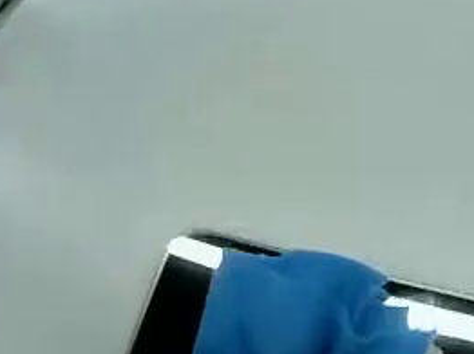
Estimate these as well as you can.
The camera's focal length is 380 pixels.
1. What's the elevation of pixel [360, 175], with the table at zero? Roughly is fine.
0 in
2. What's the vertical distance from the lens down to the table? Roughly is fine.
6 in
